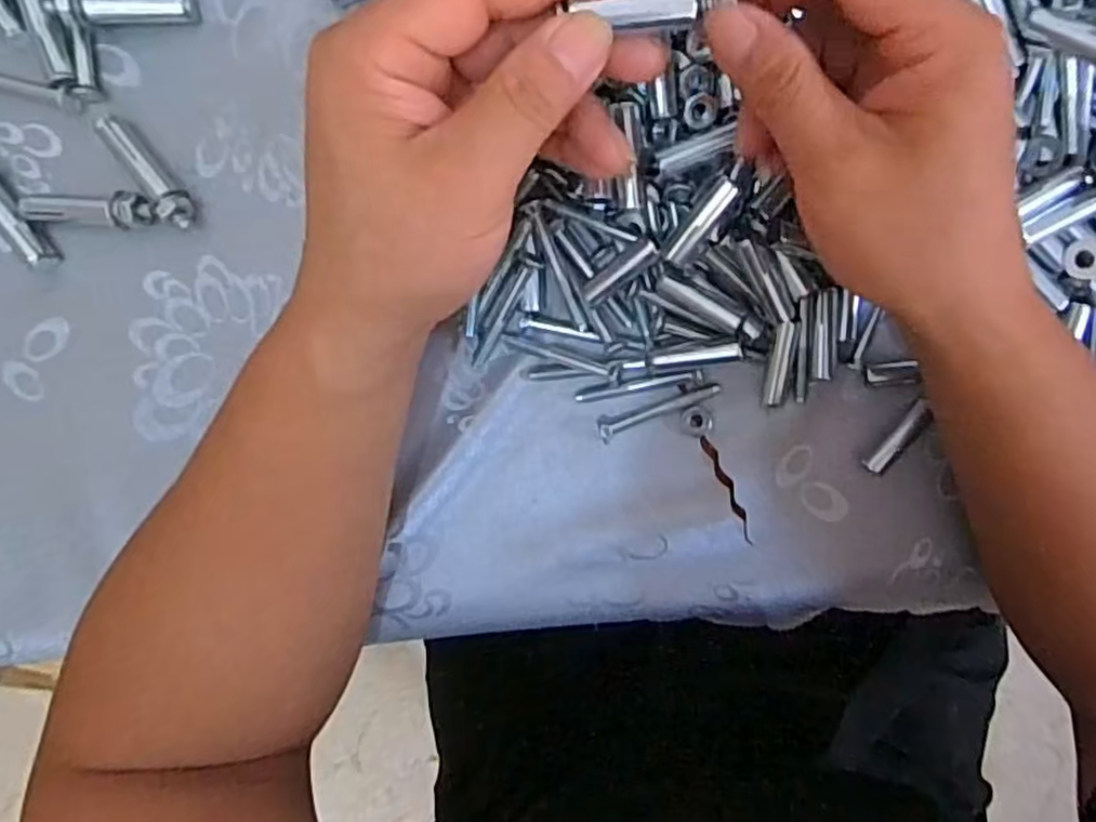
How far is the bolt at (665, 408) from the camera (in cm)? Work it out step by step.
Opposite edges: (598, 432), (716, 383)
Actual size ≈ 5.6 cm
Size in the image = √((716 - 598)² + (432 - 383)²) = 128 px
Focal length ≈ 780 px
Depth = focal length × actual size / size in the image = 780 × 5.6 / 128 = 34.1 cm
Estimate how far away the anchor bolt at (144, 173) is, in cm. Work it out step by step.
Opposite edges: (108, 115), (189, 228)
Actual size ≈ 5.9 cm
Size in the image = √((189 - 108)² + (228 - 115)²) = 139 px
Depth = focal length × actual size / size in the image = 780 × 5.9 / 139 = 33.1 cm
